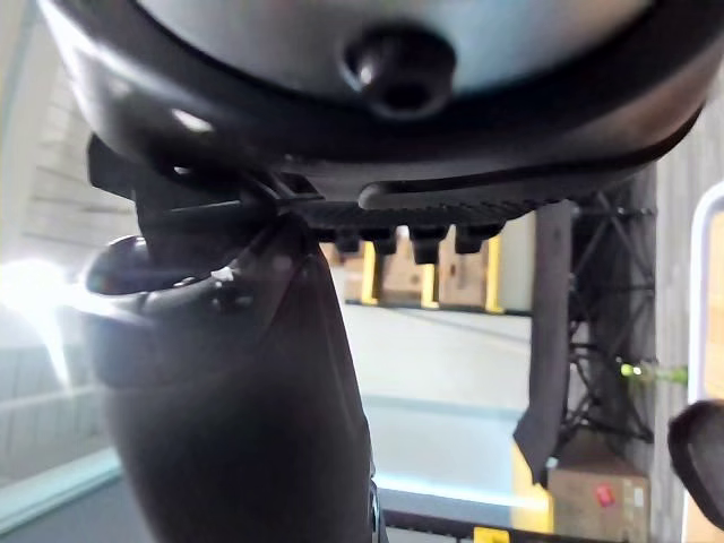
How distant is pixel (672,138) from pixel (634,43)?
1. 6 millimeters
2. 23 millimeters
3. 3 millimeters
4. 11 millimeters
2
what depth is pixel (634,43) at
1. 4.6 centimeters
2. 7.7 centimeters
1
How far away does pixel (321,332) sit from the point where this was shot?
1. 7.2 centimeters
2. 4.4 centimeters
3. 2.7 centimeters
1
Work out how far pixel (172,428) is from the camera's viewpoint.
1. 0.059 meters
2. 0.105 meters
1
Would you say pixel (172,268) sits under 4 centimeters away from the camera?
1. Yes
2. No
2
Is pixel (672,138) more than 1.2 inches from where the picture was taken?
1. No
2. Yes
2
